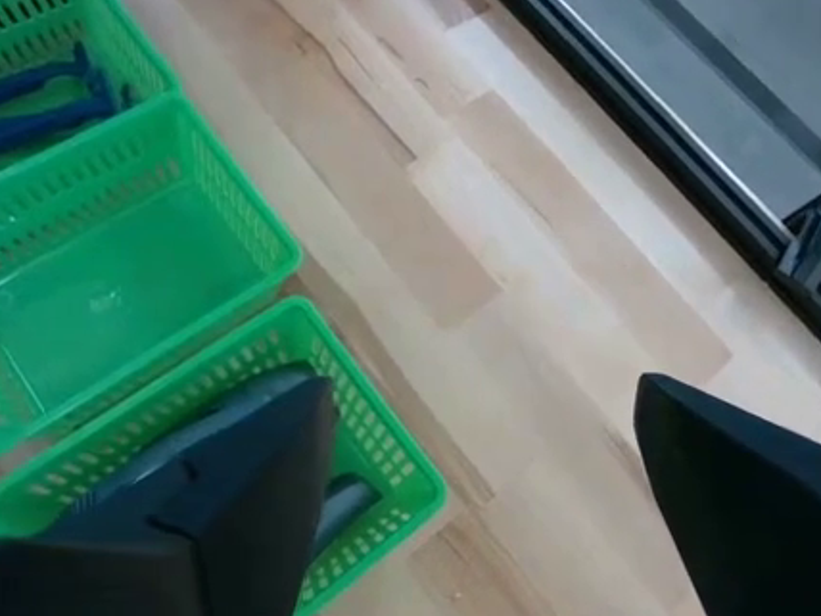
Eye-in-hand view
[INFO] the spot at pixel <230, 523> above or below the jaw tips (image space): Below
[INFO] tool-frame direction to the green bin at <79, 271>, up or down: Down
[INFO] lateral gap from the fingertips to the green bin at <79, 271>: Left: 19.6 cm
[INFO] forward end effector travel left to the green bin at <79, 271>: 21.0 cm
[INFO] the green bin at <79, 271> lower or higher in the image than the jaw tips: Higher
